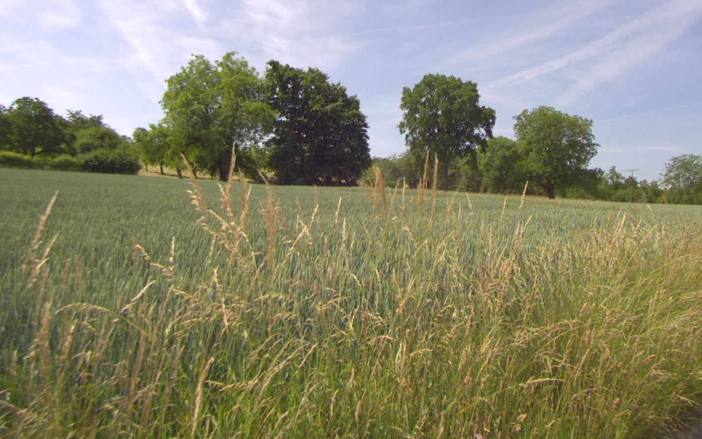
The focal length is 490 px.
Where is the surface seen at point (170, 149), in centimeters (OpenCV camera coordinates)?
(-1751, -658, 4711)

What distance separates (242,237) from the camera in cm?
528

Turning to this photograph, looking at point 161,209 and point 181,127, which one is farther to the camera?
point 181,127

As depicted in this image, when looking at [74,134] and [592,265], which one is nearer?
[592,265]

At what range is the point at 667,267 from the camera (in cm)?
505

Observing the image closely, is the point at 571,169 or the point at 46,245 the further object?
the point at 571,169

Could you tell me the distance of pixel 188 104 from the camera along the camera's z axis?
45.9 metres

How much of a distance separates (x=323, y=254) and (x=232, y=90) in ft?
156

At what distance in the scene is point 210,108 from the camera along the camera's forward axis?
46.1 meters

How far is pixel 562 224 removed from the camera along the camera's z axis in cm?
896

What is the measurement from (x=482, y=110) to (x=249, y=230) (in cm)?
7827

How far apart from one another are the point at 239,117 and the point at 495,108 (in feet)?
153

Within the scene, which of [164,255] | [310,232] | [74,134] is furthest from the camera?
[74,134]

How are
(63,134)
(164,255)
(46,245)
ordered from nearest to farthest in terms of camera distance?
(164,255), (46,245), (63,134)

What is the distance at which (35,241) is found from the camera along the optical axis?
4133 millimetres

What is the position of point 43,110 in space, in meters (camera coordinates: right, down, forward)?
(-40.38, -13.72, 63.37)

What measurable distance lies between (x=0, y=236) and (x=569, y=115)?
8215 cm

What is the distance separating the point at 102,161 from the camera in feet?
197

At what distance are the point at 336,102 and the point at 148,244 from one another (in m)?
45.9

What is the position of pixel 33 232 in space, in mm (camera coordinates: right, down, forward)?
(-2888, 109, 4450)

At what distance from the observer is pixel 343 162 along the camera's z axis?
53.6 m

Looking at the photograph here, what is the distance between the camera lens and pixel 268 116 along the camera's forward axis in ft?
178

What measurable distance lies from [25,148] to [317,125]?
42.9m
